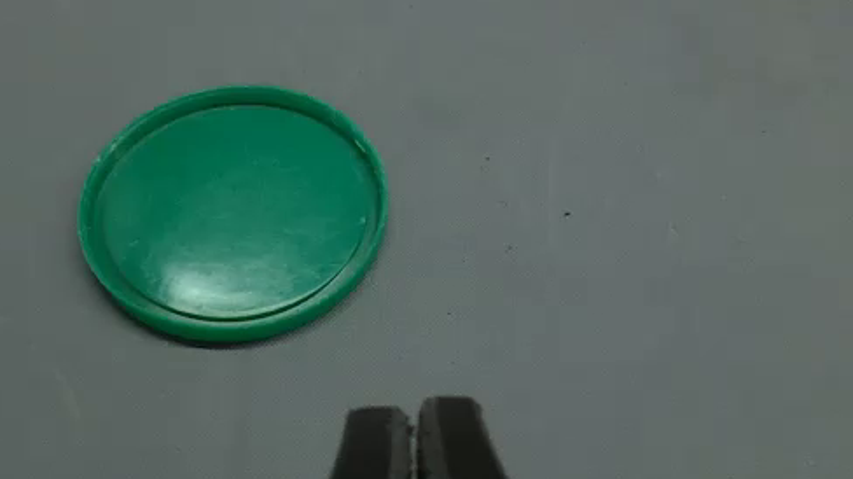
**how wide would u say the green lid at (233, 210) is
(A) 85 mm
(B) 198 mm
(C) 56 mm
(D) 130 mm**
(A)

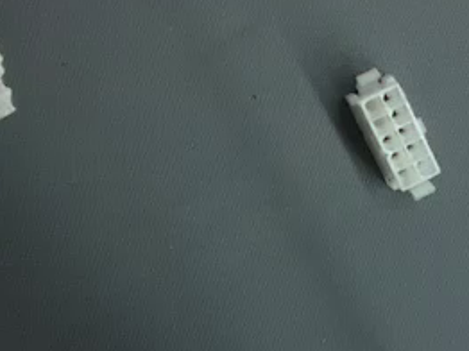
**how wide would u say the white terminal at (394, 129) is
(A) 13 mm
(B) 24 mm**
(A)

